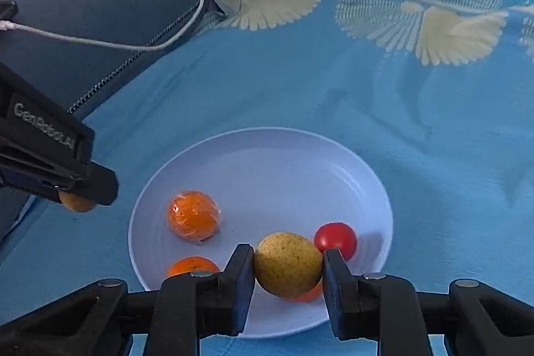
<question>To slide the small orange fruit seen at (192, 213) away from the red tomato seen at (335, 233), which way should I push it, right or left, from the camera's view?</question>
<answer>Left.</answer>
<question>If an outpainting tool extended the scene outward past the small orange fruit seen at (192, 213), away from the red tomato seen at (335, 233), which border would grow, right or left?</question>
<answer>Left.</answer>
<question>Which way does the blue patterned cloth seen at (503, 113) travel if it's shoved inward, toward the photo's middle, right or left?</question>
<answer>Left.</answer>
